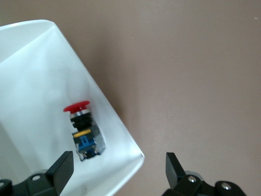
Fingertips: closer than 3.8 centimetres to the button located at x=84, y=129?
no

